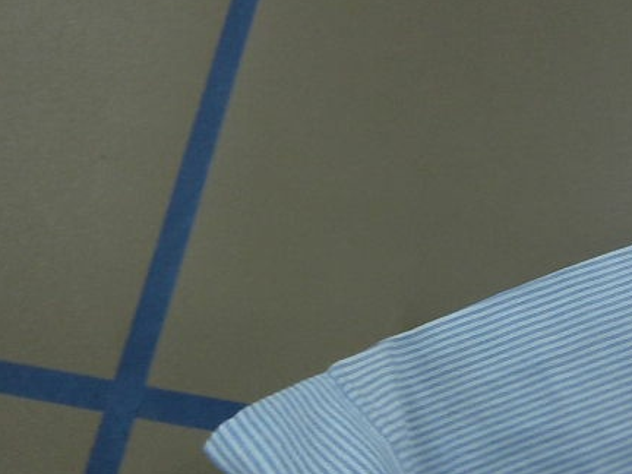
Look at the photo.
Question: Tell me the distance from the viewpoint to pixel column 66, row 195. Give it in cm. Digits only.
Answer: 24.2

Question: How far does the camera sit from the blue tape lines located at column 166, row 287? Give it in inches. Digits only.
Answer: 9.0

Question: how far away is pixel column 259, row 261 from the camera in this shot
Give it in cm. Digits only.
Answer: 23.2

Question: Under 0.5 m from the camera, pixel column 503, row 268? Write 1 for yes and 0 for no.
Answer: 1

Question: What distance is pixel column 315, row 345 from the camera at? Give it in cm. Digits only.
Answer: 22.0

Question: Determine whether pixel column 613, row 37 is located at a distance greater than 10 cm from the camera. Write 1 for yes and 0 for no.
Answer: 1

